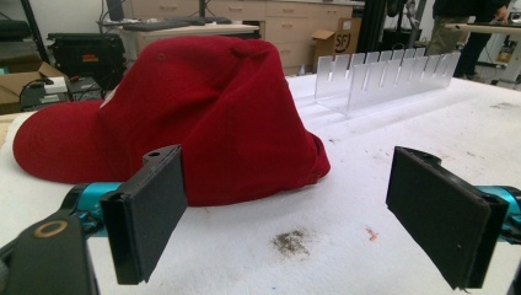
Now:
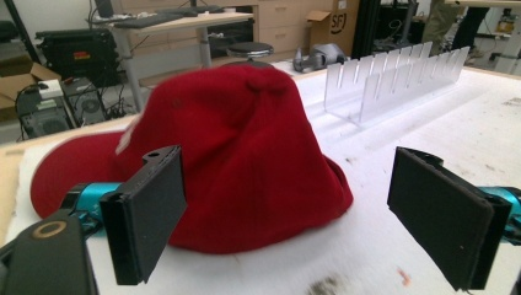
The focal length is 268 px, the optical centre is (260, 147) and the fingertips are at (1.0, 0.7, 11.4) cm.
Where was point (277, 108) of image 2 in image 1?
[257, 71]
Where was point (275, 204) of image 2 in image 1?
[248, 157]
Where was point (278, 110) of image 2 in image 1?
[258, 73]
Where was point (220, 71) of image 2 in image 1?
[207, 38]
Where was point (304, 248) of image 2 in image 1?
[275, 206]
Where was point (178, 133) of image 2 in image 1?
[160, 85]
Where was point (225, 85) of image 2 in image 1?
[210, 48]
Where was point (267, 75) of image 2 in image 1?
[252, 44]
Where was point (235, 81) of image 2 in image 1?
[221, 46]
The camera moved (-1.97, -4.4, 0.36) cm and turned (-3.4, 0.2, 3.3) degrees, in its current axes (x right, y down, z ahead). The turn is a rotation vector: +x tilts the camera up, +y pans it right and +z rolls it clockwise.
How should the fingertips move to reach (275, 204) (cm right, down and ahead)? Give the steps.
Match in image 1: (248, 157)
Lens distortion: small
Without the rotation = (248, 157) rotated by (3.4, -0.2, -3.3) degrees = (247, 142)
Shift in y = 142 - 204 = -62 px
Pixels from centre = 142 - 147 = -5 px
Depth = (focal length * move down - pixels from centre * move ahead) / shift = (268 * (-4.4) - (-5) * 0.36) / (-62) = (-1179.2 - (-1.8)) / (-62) = -1177.4 / (-62) = 19.0 cm
Right of the camera = (x - centre x) * depth / focal length = (275 - 260) * 19.0 / 268 = 1.1 cm
Down from the camera = (y - centre y) * depth / focal length = (204 - 147) * 19.0 / 268 = 4.0 cm
Offset = (right, down, depth) - fingertips = (1.1, 4.0, 19.0) - (1.0, 0.7, 11.4) = (0.1, 3.3, 7.6) cm
Would the fingertips close on that exact spot? no
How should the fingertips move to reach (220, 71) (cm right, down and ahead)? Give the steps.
Match in image 1: (207, 38)
Lens distortion: small
Without the rotation = (207, 38) rotated by (3.4, -0.2, -3.3) degrees = (198, 22)
Shift in y = 22 - 71 = -49 px
Pixels from centre = 22 - 147 = -125 px
Depth = (focal length * move down - pixels from centre * move ahead) / shift = (268 * (-4.4) - (-125) * 0.36) / (-49) = (-1179.2 - (-45)) / (-49) = -1134.2 / (-49) = 23.1 cm
Right of the camera = (x - centre x) * depth / focal length = (220 - 260) * 23.1 / 268 = -3.4 cm
Down from the camera = (y - centre y) * depth / focal length = (71 - 147) * 23.1 / 268 = -6.6 cm
Offset = (right, down, depth) - fingertips = (-3.4, -6.6, 23.1) - (1.0, 0.7, 11.4) = (-4.4, -7.3, 11.7) cm
Would the fingertips close on that exact spot? no
